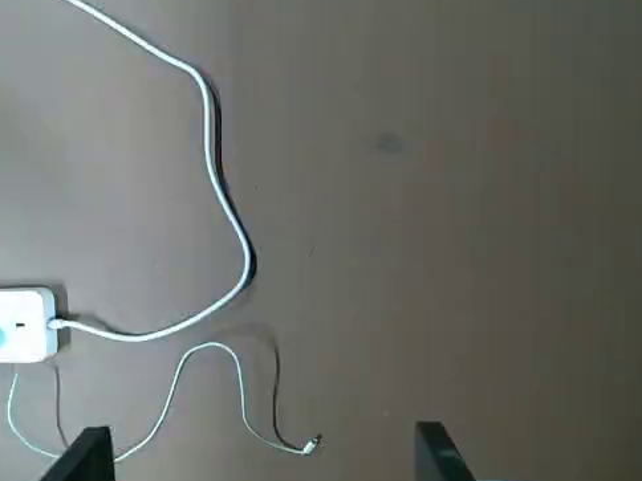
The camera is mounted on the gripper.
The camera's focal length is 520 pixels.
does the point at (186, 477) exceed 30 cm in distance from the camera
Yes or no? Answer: Yes.
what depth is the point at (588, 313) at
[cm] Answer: It's 61.5 cm away.
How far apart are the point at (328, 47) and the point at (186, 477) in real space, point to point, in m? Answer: About 0.556 m.
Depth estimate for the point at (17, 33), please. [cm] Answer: Approximately 60.4 cm.
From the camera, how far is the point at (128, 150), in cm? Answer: I'd estimate 61.1 cm.
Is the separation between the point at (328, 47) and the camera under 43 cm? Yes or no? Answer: No.
